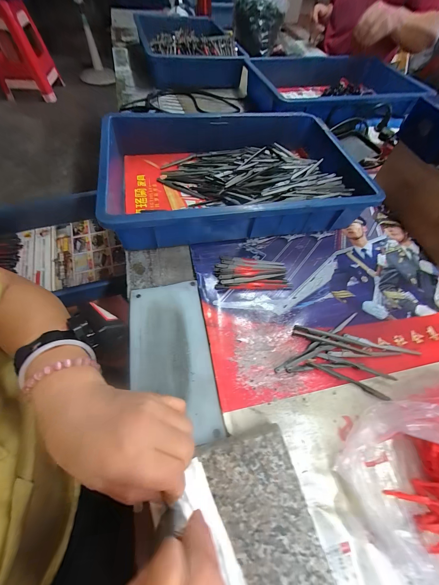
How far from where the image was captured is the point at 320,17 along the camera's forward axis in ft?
2.865

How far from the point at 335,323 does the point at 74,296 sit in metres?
0.458

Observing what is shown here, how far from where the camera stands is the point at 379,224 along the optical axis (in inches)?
17.48

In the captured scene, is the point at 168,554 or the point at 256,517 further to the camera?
the point at 256,517

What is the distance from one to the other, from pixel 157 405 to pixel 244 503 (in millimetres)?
117

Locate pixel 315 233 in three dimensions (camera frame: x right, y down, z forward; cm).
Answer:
(17.2, -10.6, 42.1)

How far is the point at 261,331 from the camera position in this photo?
0.315m

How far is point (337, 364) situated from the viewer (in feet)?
0.982

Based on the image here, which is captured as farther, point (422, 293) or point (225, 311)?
point (422, 293)

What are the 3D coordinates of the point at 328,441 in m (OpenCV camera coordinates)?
(0.119, 0.163, 0.256)

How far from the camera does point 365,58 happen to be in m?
0.705

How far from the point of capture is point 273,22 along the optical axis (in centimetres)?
83.3

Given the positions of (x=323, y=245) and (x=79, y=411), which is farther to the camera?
(x=323, y=245)

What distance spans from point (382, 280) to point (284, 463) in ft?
1.021

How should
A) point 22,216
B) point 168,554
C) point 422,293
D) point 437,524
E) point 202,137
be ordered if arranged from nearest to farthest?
1. point 168,554
2. point 437,524
3. point 422,293
4. point 202,137
5. point 22,216

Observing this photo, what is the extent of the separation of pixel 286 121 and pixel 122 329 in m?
0.541

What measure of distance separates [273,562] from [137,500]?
0.121m

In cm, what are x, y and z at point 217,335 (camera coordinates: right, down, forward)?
(-0.2, 5.6, 30.6)

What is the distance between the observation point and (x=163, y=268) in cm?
36.0

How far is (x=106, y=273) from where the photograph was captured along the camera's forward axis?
0.563 metres

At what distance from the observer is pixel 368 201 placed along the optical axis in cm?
35.9

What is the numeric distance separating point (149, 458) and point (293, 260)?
33.0 centimetres

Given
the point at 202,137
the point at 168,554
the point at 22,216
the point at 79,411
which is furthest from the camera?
the point at 22,216
